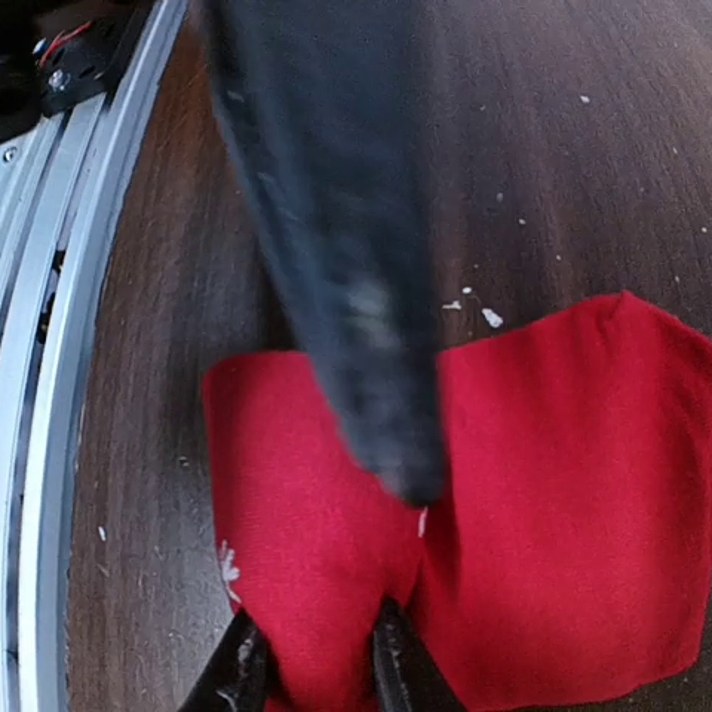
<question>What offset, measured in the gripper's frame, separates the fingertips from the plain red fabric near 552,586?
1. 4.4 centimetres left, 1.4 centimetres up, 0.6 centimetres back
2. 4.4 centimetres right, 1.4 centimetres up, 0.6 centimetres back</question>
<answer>2. 4.4 centimetres right, 1.4 centimetres up, 0.6 centimetres back</answer>
